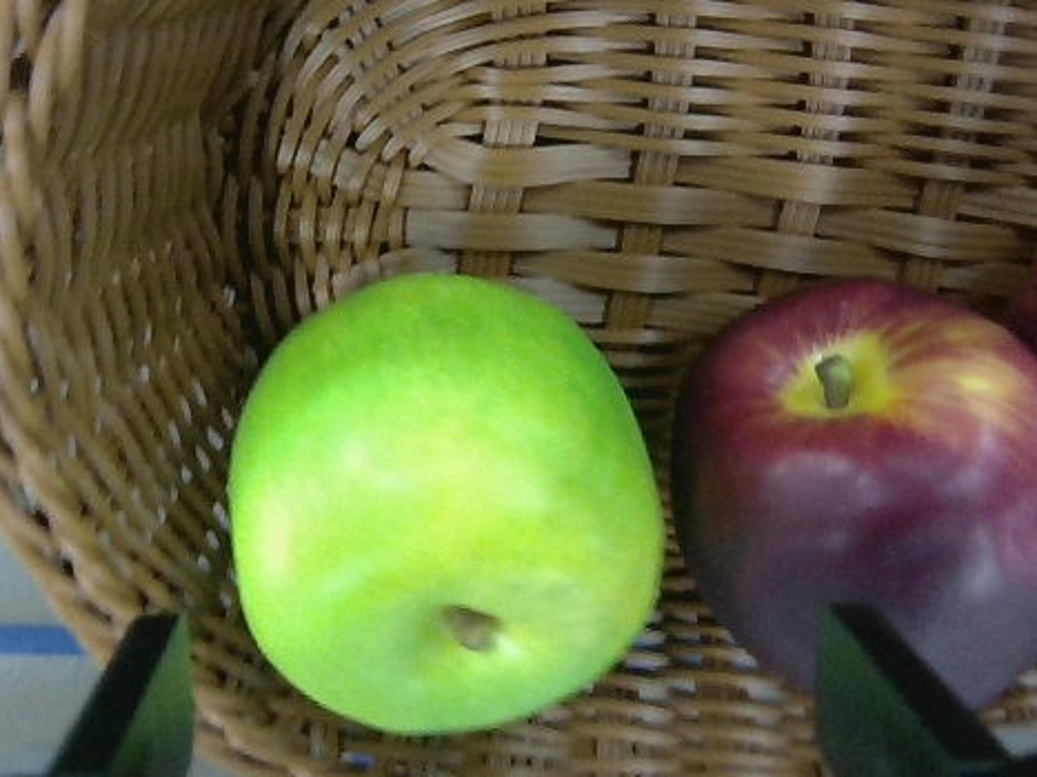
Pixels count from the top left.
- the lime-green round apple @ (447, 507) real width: 8 cm.
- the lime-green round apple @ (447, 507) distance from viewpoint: 17 cm.
